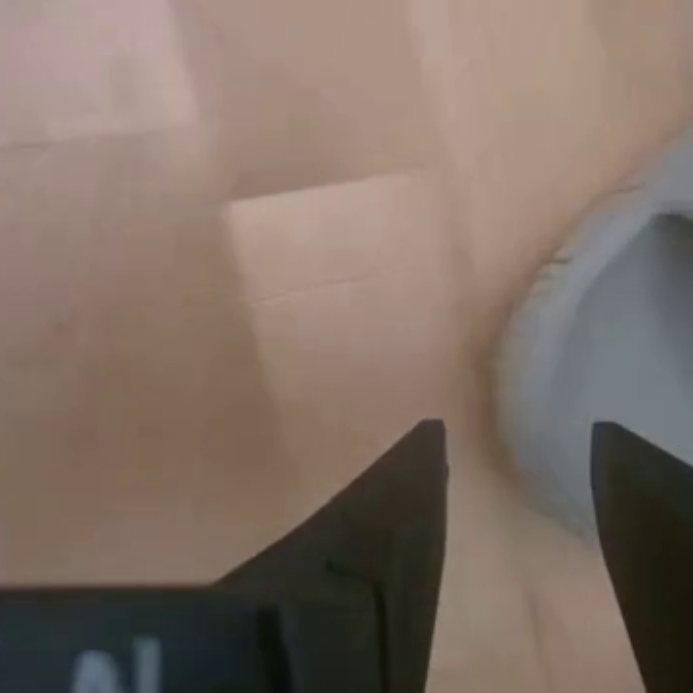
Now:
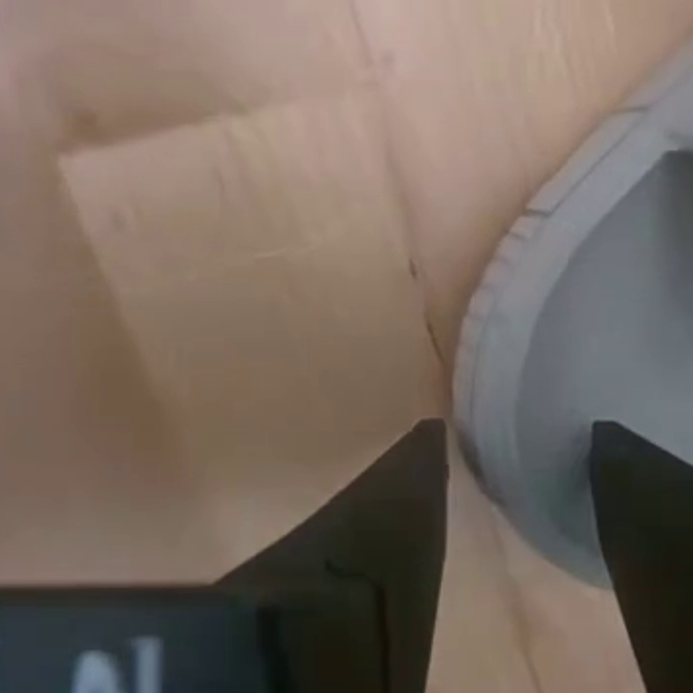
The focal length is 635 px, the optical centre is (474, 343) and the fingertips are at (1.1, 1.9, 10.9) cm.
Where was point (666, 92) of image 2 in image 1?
[652, 176]
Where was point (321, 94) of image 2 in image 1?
[409, 170]
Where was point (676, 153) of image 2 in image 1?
[664, 215]
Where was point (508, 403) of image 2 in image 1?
[535, 407]
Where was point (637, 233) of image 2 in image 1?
[632, 280]
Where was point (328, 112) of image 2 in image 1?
[411, 183]
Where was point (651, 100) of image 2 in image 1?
[641, 182]
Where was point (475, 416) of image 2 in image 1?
[513, 416]
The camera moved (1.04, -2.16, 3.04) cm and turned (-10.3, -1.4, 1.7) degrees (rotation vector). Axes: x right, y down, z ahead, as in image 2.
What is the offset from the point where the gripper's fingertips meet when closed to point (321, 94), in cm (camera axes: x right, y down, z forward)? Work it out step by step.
In image 1: (409, 170)
Lens distortion: small
Without the rotation = (409, 170) rotated by (10.3, 1.4, -1.7) degrees = (414, 42)
Shift in x = 414 − 321 = 93 px
Pixels from centre = 414 − 474 = -60 px
Depth = (focal length × move right − pixels from centre × move ahead) / shift = (635 × 1.04 − (-60) × 3.04) / 93 = (660.4 − (-182.4)) / 93 = 842.8 / 93 = 9.1 cm
Right of the camera = (x − centre x) × depth / focal length = (321 − 474) × 9.1 / 635 = -2.2 cm
Down from the camera = (y − centre y) × depth / focal length = (94 − 343) × 9.1 / 635 = -3.6 cm
Offset = (right, down, depth) − fingertips = (-2.2, -3.6, 9.1) − (1.1, 1.9, 10.9) = (-3.3, -5.5, -1.8) cm
Between the fingers? no
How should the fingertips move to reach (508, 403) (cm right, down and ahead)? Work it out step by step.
In image 1: (535, 407)
Lens distortion: small
Without the rotation = (535, 407) rotated by (10.3, 1.4, -1.7) degrees = (551, 290)
Shift in y = 290 − 403 = -113 px
Pixels from centre = 290 − 343 = -53 px
Depth = (focal length × move down − pixels from centre × move ahead) / shift = (635 × (-2.16) − (-53) × 3.04) / (-113) = (-1371.6 − (-161.12)) / (-113) = -1210.48 / (-113) = 10.7 cm
Right of the camera = (x − centre x) × depth / focal length = (508 − 474) × 10.7 / 635 = 0.6 cm
Down from the camera = (y − centre y) × depth / focal length = (403 − 343) × 10.7 / 635 = 1.0 cm
Offset = (right, down, depth) − fingertips = (0.6, 1.0, 10.7) − (1.1, 1.9, 10.9) = (-0.5, -0.9, -0.2) cm
Between the fingers? yes
